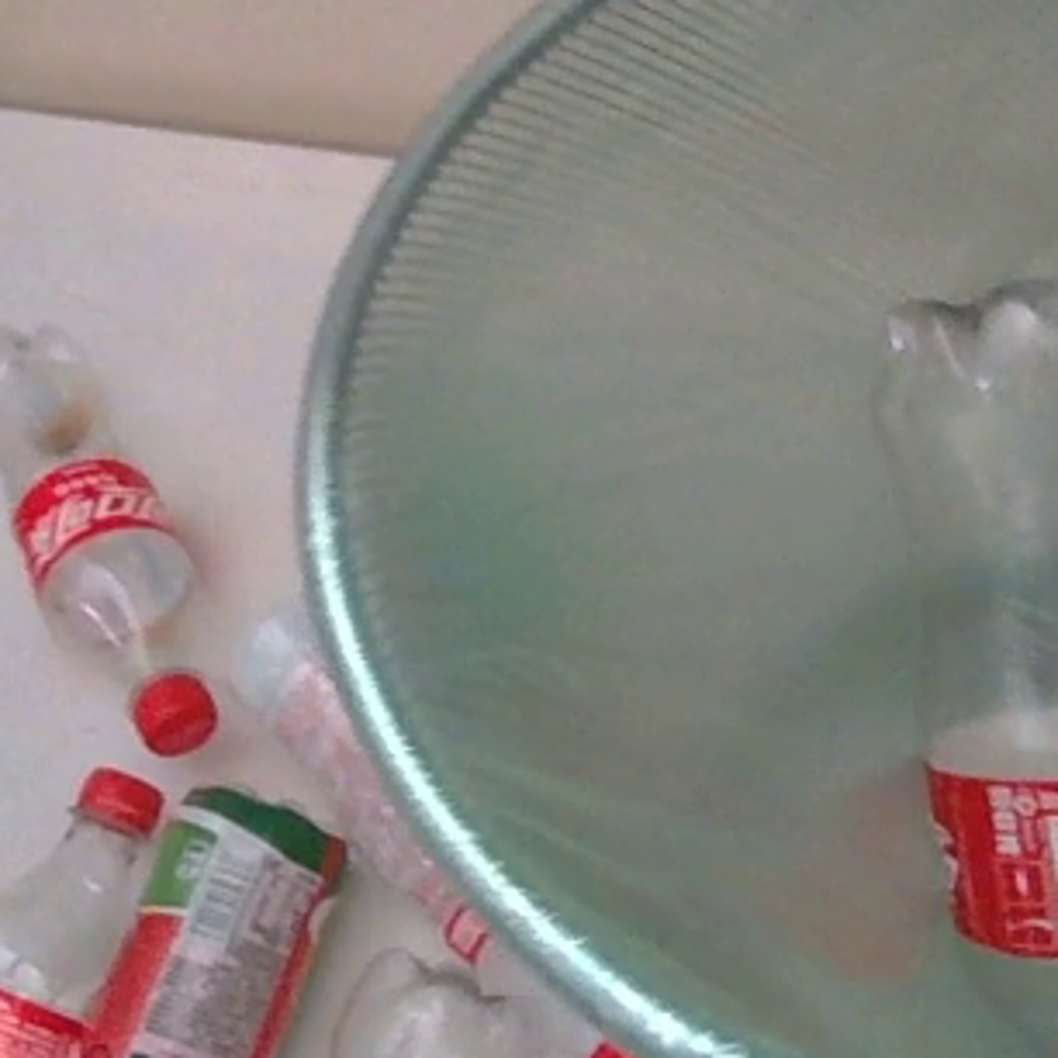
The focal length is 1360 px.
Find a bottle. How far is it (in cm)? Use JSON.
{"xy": [101, 554], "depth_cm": 53.5}
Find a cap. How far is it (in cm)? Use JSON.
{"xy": [171, 710], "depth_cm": 50.1}
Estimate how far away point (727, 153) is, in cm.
28.5
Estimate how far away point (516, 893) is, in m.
0.171
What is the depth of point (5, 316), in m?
0.728
